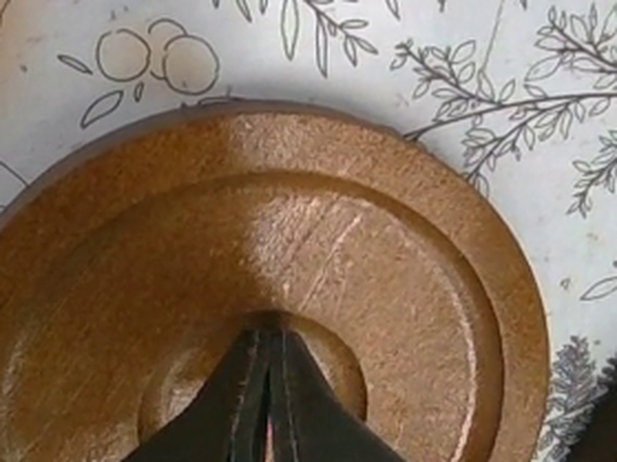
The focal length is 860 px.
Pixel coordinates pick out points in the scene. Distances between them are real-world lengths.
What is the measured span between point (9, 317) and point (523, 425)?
0.310 ft

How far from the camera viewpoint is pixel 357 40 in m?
0.141

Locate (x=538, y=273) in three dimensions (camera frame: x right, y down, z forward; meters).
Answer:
(0.043, 0.008, 0.164)

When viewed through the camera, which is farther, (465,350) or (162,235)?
(465,350)

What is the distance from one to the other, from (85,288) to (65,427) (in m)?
0.025

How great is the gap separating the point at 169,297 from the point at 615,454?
94 millimetres

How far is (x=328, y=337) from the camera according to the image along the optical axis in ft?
0.490

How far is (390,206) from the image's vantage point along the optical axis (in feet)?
0.468

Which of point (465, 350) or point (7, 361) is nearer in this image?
point (7, 361)

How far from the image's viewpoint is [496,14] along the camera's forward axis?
5.75 inches

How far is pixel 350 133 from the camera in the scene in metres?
0.135

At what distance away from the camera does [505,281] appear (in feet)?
0.496

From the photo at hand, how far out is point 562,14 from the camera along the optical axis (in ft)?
0.489

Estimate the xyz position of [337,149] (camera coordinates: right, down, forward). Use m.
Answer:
(0.004, -0.013, 0.136)

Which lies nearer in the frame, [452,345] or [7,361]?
[7,361]

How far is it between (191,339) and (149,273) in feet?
0.047

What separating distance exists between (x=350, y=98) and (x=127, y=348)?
0.181 ft

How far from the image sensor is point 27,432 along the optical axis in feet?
0.455

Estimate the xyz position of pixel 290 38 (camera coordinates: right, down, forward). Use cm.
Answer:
(-0.3, -3.1, 13.8)

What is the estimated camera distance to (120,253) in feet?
0.441

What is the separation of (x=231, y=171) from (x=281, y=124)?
0.011 m
